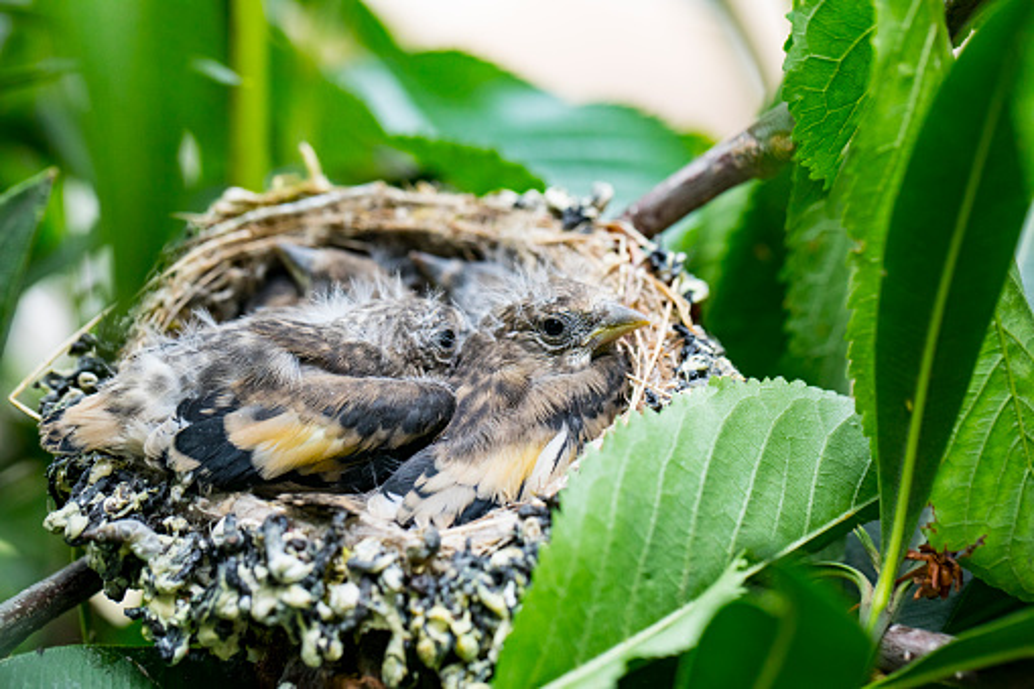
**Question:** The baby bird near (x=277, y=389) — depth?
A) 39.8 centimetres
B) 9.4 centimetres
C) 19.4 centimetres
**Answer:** C)

